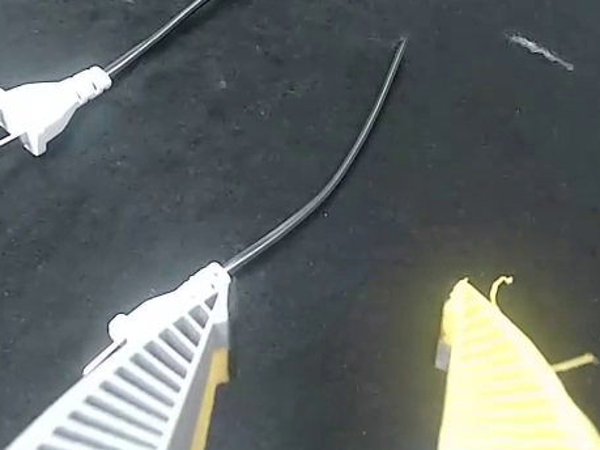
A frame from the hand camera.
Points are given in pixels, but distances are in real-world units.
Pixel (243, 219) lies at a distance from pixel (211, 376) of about 4 inches.
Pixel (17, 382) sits 7 inches from the camera.
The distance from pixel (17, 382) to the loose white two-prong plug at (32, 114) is 3 inches.
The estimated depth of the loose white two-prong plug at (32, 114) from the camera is 8 inches.
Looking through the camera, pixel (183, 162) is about 8 inches away.
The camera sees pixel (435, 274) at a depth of 9 inches.
